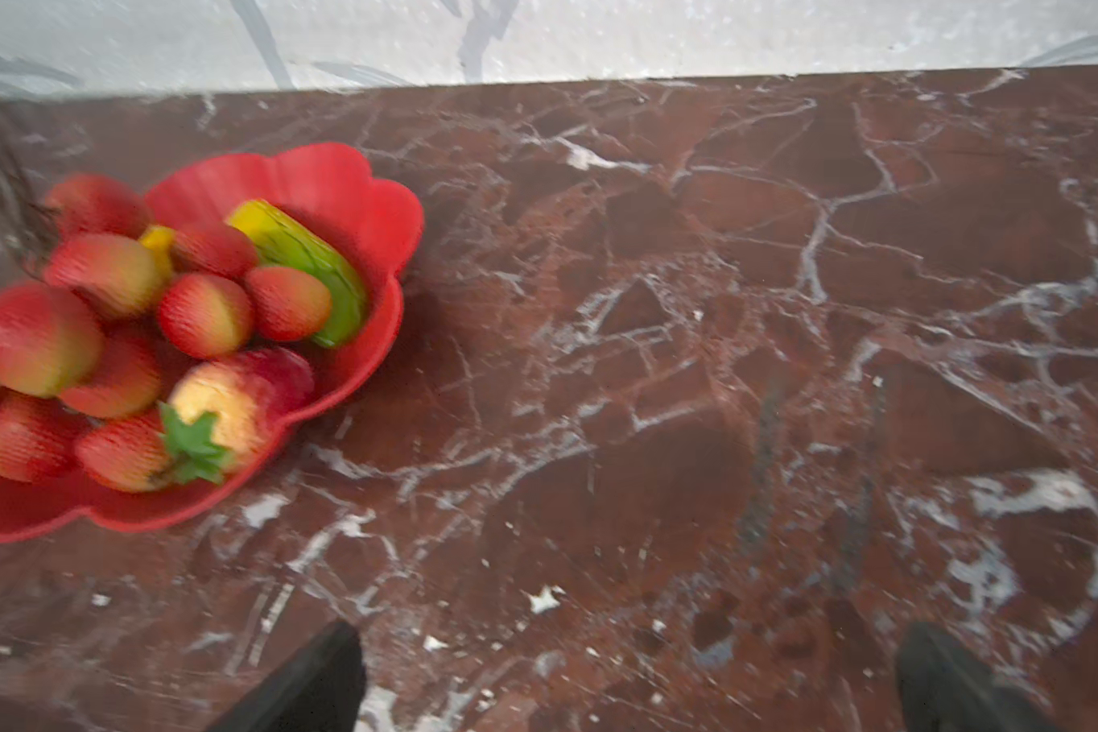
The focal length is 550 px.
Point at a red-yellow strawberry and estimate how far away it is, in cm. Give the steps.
Location: (206, 306)
Edge pixels: (205, 274), (205, 357)
Size in pixels = 357 - 274 = 83 px
Physical size: about 3.7 cm
Distance from the camera = focal length * physical size / size in pixels = 550 * 3.7 / 83 = 24.5 cm
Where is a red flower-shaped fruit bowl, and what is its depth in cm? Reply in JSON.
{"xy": [362, 212], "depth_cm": 36.0}
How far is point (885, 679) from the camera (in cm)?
21.5
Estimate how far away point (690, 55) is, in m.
0.483
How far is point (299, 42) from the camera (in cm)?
52.3
